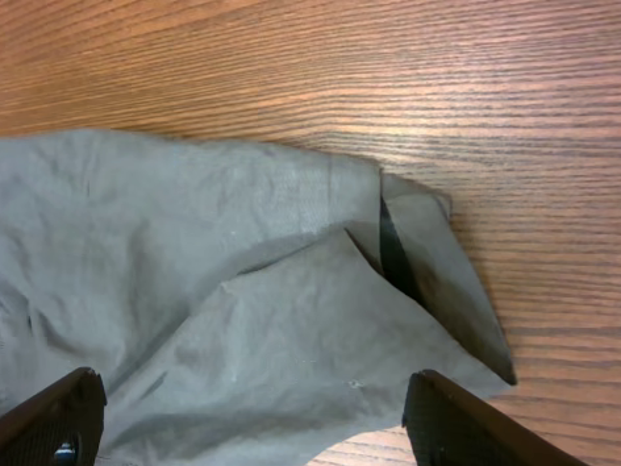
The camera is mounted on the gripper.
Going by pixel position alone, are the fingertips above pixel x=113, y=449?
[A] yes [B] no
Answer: A
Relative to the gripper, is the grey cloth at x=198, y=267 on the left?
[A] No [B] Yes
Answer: B
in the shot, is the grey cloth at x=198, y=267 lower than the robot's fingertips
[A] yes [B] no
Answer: B
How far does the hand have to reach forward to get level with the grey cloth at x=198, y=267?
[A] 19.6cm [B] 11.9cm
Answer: A
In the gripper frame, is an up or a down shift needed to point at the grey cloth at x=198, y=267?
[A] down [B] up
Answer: A
